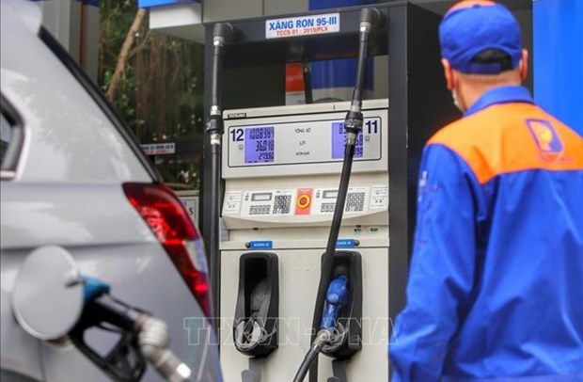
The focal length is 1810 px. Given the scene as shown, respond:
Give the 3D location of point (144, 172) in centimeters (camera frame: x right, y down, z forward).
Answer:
(-39, -5, 479)

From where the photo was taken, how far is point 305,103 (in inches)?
385

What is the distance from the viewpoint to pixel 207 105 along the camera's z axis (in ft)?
29.2

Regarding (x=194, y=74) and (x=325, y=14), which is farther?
(x=194, y=74)

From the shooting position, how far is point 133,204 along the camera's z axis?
15.2ft

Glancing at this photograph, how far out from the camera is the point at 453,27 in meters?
5.08

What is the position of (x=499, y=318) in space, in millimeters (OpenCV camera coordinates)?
(554, 339, 4817)

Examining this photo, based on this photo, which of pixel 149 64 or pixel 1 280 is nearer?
pixel 1 280

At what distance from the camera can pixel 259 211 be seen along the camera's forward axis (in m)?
8.73

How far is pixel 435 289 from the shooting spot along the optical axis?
4.69 meters

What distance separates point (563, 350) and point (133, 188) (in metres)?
1.28

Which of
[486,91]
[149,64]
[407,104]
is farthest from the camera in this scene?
[149,64]

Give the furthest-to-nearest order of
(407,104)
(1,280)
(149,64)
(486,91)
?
(149,64) > (407,104) > (486,91) > (1,280)

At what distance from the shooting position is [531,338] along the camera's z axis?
192 inches

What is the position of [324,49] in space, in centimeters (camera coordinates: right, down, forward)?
(17, -73, 933)

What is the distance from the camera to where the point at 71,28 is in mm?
12553

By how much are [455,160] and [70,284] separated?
113cm

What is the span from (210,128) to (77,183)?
396 cm

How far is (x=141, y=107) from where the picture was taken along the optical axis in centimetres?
2226

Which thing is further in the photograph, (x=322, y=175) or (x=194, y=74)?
(x=194, y=74)

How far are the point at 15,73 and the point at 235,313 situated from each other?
13.9 feet

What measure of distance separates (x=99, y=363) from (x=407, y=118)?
400 cm

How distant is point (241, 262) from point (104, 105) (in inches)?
158
